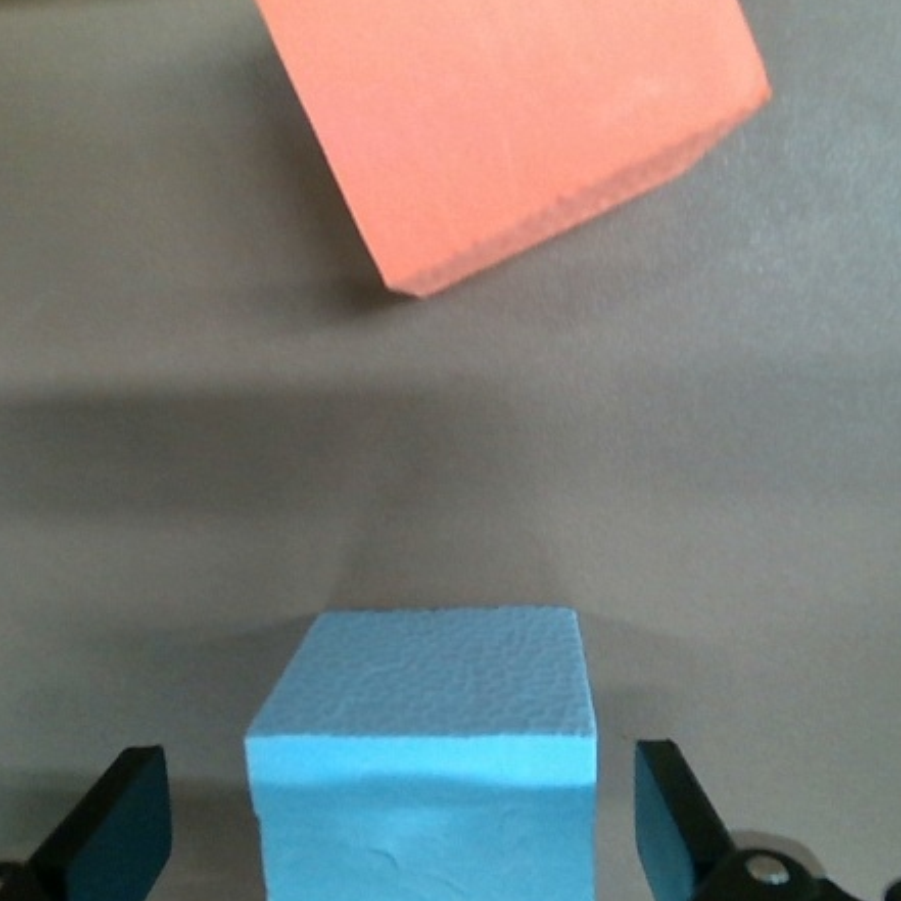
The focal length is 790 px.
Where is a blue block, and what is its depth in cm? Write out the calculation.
Pixel: (419, 746)
Edges: (250, 781), (595, 781)
Span in pixels = 595 - 250 = 345 px
True span ≈ 5.5 cm
Depth = focal length * true span / span in pixels = 790 * 5.5 / 345 = 12.6 cm
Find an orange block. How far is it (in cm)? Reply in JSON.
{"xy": [487, 109], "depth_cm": 10.9}
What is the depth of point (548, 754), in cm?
12.4
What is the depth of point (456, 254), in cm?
11.3
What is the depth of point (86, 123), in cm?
17.1
